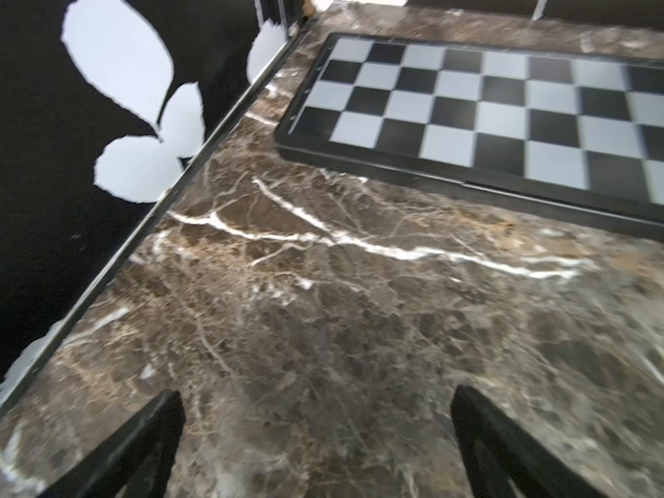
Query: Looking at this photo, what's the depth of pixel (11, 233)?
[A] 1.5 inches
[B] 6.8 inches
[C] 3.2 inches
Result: B
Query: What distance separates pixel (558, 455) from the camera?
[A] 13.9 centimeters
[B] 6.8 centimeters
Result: A
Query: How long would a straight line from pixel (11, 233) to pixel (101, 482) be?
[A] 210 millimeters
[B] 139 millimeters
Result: A
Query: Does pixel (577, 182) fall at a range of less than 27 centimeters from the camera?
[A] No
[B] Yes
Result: B
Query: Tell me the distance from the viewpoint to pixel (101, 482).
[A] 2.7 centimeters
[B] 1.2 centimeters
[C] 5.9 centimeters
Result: C
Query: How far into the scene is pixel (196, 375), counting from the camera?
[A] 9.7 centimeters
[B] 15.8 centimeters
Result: B
